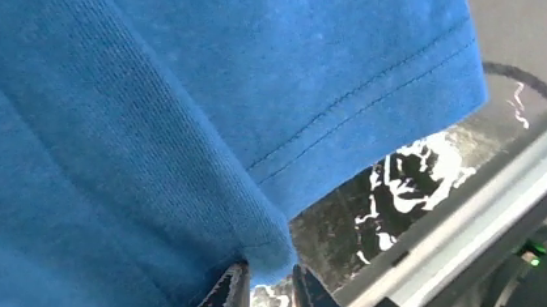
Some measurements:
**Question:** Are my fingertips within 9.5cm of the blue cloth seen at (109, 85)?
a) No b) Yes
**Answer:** b

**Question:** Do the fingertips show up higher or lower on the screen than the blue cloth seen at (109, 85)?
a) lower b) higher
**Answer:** a

